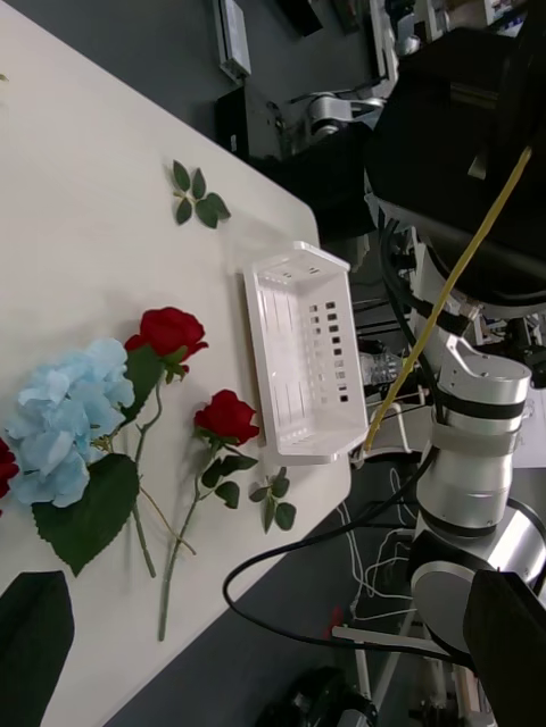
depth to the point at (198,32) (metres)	2.21
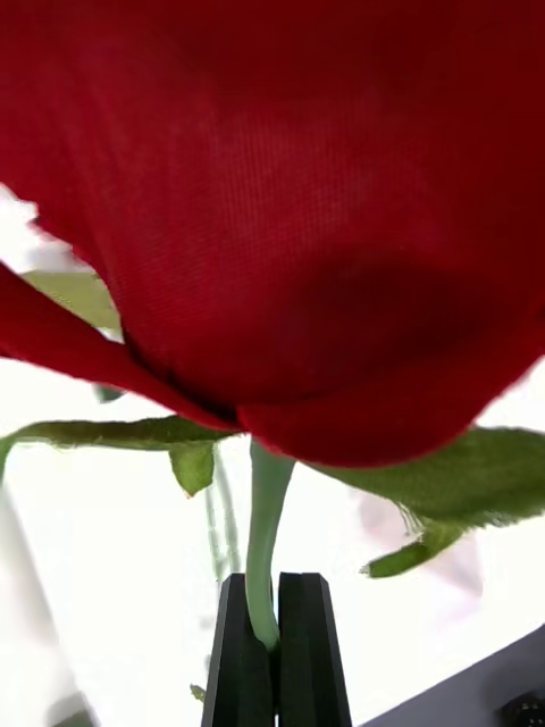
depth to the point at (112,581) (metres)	0.31
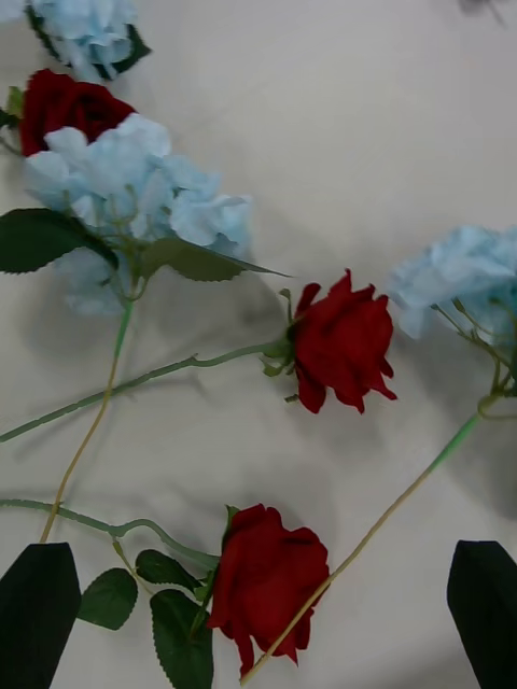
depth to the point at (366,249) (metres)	0.31
